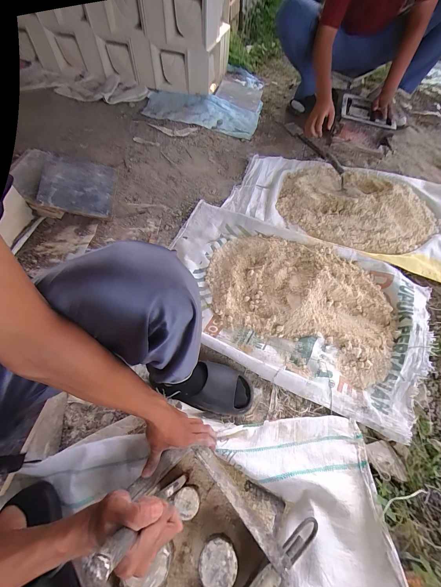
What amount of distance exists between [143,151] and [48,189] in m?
0.445

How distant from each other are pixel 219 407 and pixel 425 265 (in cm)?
78.3

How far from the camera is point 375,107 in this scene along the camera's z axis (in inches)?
42.90

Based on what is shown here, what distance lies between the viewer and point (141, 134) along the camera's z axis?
1.167 m

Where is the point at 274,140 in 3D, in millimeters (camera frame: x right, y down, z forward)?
(255, -731, 1216)

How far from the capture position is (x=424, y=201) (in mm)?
940

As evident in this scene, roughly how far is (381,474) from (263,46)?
2243mm

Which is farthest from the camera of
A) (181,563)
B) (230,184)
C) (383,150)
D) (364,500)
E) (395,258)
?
(383,150)

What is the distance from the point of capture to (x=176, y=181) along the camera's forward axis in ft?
3.399

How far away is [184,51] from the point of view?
1145 millimetres

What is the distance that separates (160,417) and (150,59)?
5.055 feet

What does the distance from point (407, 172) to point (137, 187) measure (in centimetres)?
118.4

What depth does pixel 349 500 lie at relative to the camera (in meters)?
0.487

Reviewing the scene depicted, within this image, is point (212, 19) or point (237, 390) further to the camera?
point (212, 19)

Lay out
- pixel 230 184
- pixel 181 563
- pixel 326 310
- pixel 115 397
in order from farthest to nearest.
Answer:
1. pixel 230 184
2. pixel 326 310
3. pixel 181 563
4. pixel 115 397

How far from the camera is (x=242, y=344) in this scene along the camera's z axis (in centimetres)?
68.7

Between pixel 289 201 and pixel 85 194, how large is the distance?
74.4cm

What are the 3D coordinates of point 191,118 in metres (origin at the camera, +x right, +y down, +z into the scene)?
(-0.142, -0.862, 1.258)

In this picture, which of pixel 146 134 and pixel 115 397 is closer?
pixel 115 397

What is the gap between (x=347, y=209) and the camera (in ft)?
2.879

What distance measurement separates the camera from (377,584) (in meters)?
0.409

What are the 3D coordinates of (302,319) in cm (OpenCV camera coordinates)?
(22.3, 7.2, 69.0)

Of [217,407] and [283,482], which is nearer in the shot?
[283,482]
